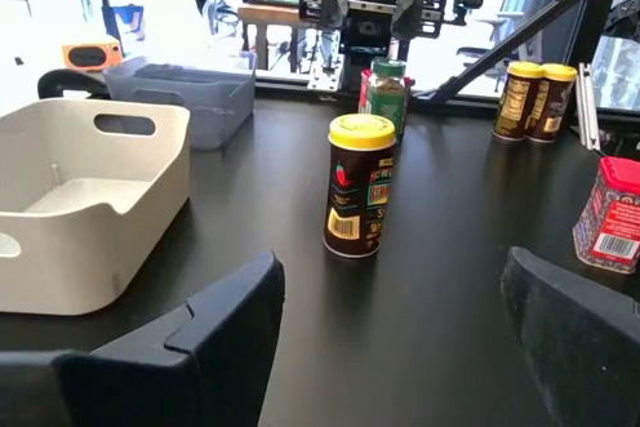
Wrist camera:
- Can you tell me the distance from the gripper's fingers to the yellow-lidded jar at (363, 132)?
- 0.215 m.
- Tell me the sideways distance I'd have to cover to line up with the red square-topped box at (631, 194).
- 0.212 m right.
- Give the horizontal offset in the image from the fingertips to the white bin at (63, 194).
- 0.298 m left.
- What's the z-distance of the red square-topped box from the camera?
- 0.332 m.
